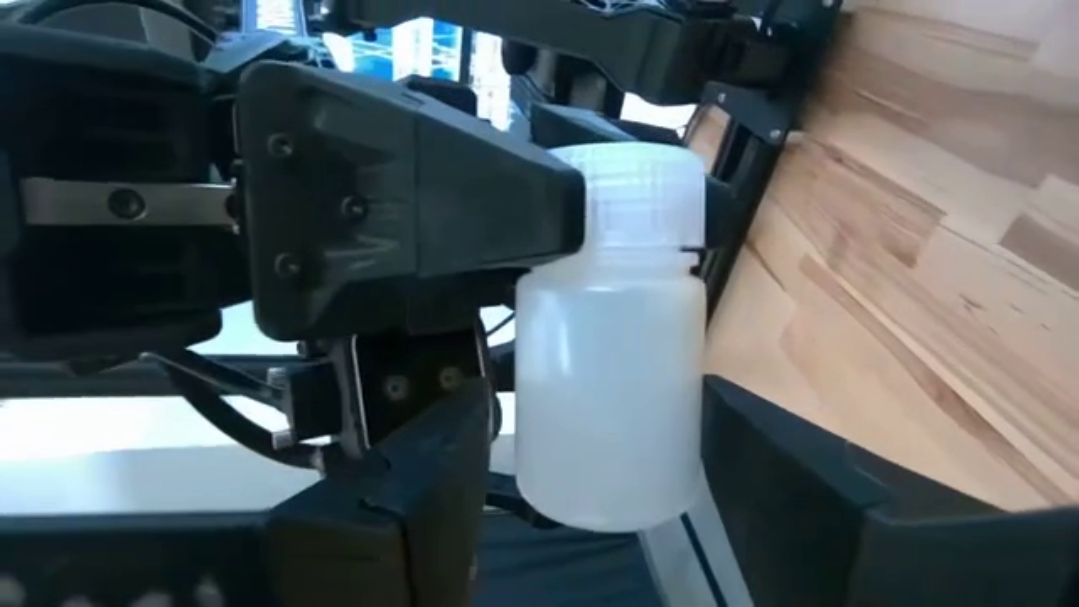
What camera-frame translation would place the white bottle at (609, 302) exactly where the white ribbed cap at (643, 176) is (left/right, up/down, forward/back)? -> Right 6 mm; up 23 mm; back 1 mm
Compared with 90 mm, is the white bottle wider? -> No
